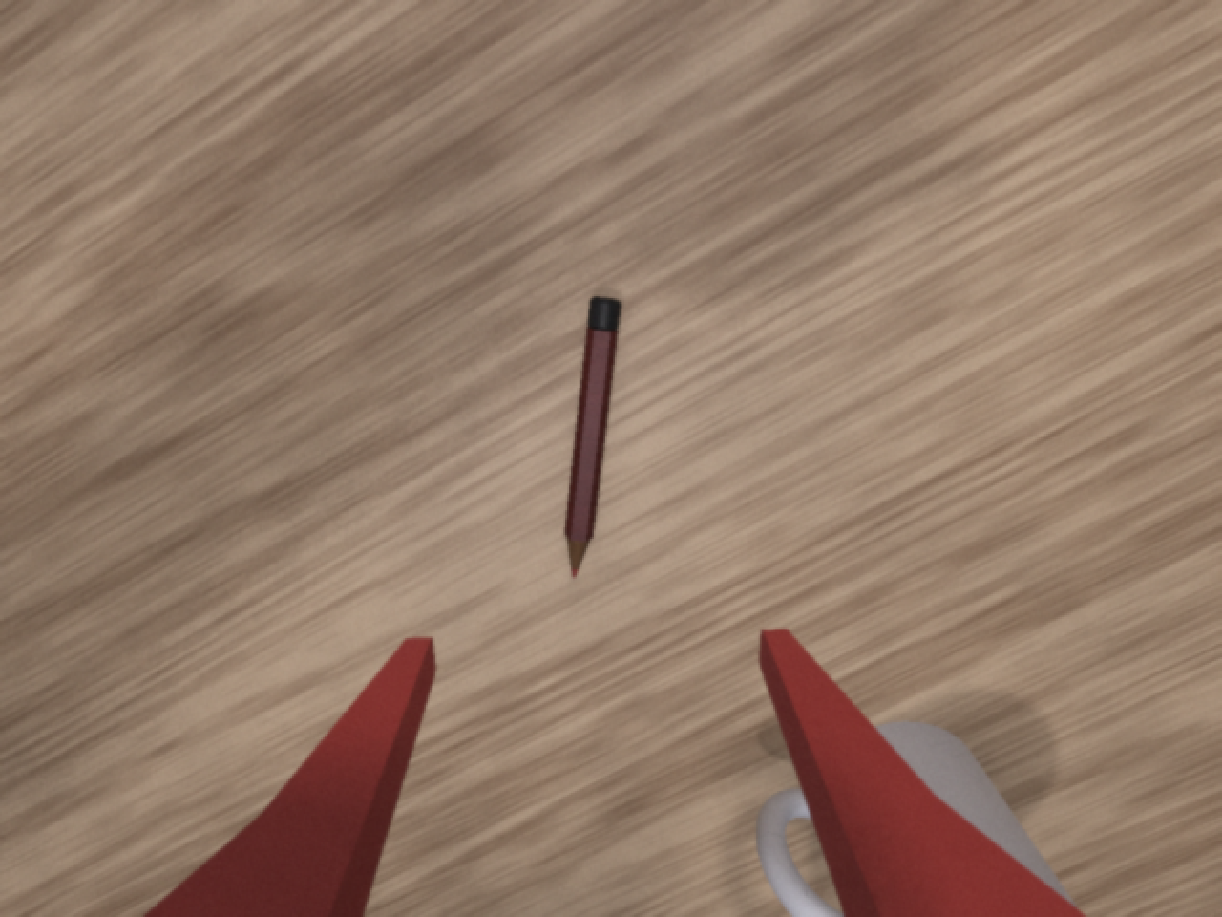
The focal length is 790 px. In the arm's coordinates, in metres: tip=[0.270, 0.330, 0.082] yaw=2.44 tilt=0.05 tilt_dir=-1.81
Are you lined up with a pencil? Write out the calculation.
Pencil: pixel (590, 425)
Spot straight below the gripper: (602, 409)
Error right in the image ≈ -0.004 m
Error up in the image ≈ -0.005 m
Image right, in the arm's axes = (cos(yaw), sin(yaw)) = (cos(2.44), sin(2.44)) = (-0.764, 0.645)
Image up, in the arm's axes = (-sin(yaw), cos(yaw)) = (-0.645, -0.764)
Move = error right * image right + error up * image up = -0.004 * (-0.764, 0.645) + (-0.005) * (-0.645, -0.764) = (0.006, 0.001) m
Target = tip + move = (0.270, 0.330) + (0.006, 0.001) = (0.276, 0.331) m
Distance to move = sqrt(0.006^2 + 0.001^2) = 0.006 m
Lined up (within 0.02 m)? 0.006 < 0.02, so yes
